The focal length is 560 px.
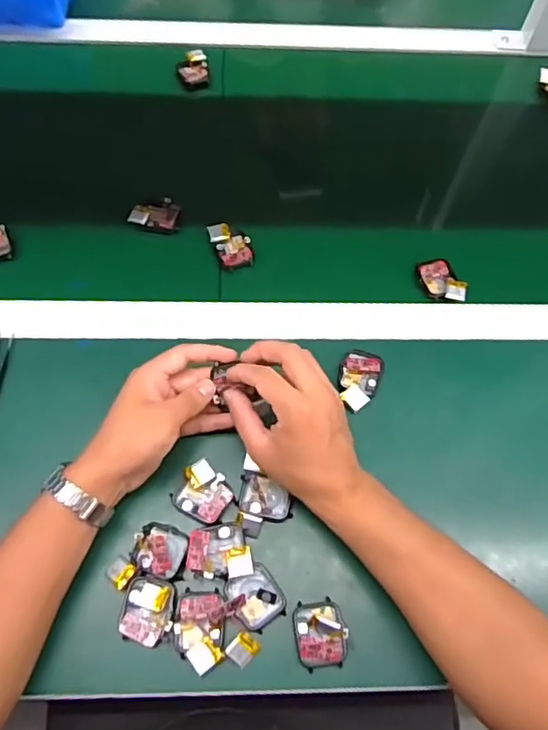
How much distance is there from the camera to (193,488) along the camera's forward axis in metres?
0.466

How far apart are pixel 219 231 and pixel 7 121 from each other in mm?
877

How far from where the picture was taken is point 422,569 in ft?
1.289

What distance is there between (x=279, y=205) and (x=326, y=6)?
42.2 cm

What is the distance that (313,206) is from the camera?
1190 mm

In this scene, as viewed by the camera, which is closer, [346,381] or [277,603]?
[277,603]

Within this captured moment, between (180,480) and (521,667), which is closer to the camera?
(521,667)

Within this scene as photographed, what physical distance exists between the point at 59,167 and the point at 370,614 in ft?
3.857

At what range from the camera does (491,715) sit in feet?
1.188

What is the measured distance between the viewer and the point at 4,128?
118.5 cm

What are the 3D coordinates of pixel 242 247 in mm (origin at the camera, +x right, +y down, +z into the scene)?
(-33, -121, 574)

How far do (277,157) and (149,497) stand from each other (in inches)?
36.11

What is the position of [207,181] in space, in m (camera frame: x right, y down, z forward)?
(-0.151, -0.415, 1.260)

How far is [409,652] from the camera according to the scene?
0.416 m

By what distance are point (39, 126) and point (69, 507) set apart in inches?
42.05

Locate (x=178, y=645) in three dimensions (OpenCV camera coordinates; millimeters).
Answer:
(-72, 210, 418)

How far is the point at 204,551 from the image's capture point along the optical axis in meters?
0.439

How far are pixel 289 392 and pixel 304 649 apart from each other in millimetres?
190

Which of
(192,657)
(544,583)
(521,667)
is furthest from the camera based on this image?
(544,583)

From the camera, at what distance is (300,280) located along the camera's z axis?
0.579 metres

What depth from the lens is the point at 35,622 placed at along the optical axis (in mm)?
394

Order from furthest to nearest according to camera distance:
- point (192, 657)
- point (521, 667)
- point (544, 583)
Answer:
point (544, 583) → point (192, 657) → point (521, 667)

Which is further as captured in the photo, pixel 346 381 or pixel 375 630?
pixel 346 381
